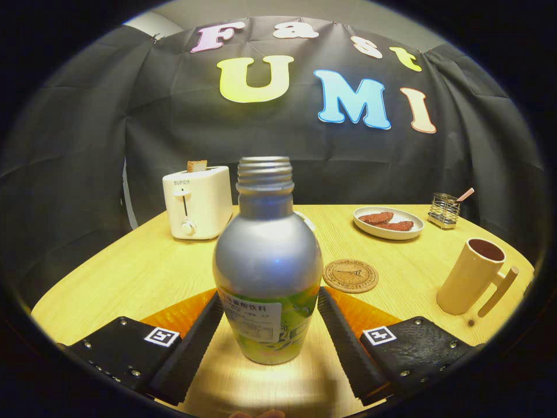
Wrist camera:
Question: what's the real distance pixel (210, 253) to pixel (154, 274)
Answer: About 4.3 in.

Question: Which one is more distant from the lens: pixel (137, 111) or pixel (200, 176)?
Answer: Pixel (137, 111).

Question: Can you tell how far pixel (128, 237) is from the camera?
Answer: About 13.8 in.

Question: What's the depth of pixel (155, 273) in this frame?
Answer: About 9.3 in.

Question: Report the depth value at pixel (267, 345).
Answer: About 3.9 in.

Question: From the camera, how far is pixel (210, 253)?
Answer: About 12.3 in.

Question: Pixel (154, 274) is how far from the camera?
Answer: About 9.3 in.

